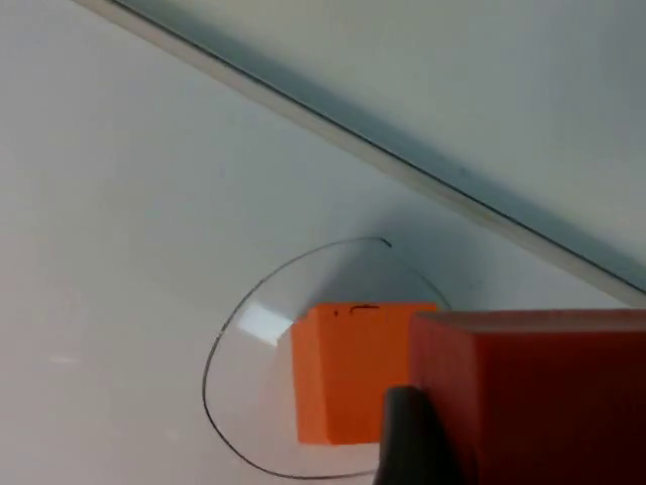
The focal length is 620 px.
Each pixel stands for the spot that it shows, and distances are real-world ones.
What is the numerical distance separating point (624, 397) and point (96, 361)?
0.711 feet

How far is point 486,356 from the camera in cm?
9.6

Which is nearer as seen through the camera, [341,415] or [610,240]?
[341,415]

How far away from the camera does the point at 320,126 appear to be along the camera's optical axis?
31.2 cm

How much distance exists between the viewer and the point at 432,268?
30.1 centimetres

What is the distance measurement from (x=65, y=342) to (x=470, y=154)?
0.712ft

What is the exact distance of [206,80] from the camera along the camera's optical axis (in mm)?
308

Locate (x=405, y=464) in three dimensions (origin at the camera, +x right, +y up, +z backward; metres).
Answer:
(0.011, -0.028, -0.084)

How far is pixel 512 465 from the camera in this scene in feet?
0.30

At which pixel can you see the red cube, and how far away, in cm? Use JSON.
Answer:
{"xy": [545, 399], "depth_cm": 9.3}

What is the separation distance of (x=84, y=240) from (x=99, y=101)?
6.9cm

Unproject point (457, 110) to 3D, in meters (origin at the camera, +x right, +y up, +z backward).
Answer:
(0.071, 0.077, -0.336)

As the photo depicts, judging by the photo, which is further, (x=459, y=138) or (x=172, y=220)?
(x=459, y=138)

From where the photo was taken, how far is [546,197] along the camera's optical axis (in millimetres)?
330

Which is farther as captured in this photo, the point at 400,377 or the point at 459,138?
the point at 459,138

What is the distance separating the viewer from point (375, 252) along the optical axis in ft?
0.98

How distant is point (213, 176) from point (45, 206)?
0.07 m

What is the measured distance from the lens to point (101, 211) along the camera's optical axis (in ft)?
0.91

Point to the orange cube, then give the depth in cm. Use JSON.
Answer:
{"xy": [348, 369], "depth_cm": 22.1}
